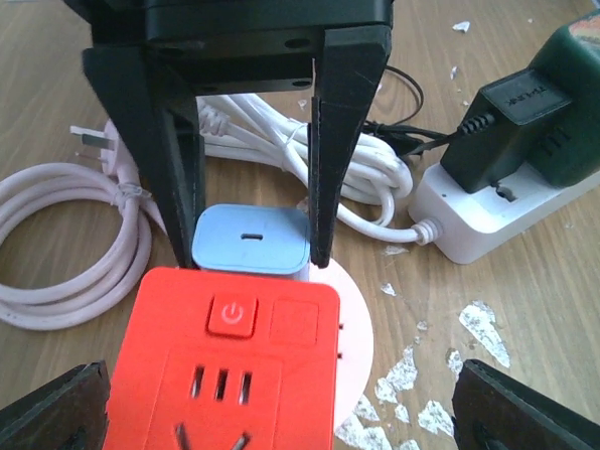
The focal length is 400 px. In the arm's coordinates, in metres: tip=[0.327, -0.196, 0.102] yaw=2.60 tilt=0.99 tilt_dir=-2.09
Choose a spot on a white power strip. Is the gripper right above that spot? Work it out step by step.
White power strip: at (498, 215)
Going straight down, the gripper lands at: (280, 391)
Offset right in the image ≈ 0.108 m
Offset up in the image ≈ 0.093 m
Image right, in the arm's axes = (cos(yaw), sin(yaw)) = (cos(2.60), sin(2.60)) = (-0.857, 0.516)
Image up, in the arm's axes = (-sin(yaw), cos(yaw)) = (-0.516, -0.857)
Move = offset right × image right + offset up × image up = 0.108 × (-0.857, 0.516) + 0.093 × (-0.516, -0.857) = (-0.141, -0.024) m
Target = tip + move = (0.327, -0.196) + (-0.141, -0.024) = (0.186, -0.220) m
Distance to move = √((-0.141)² + (-0.024)²) = 0.143 m
Lined up (within 0.02 m)? 0.143 ≥ 0.02, so no
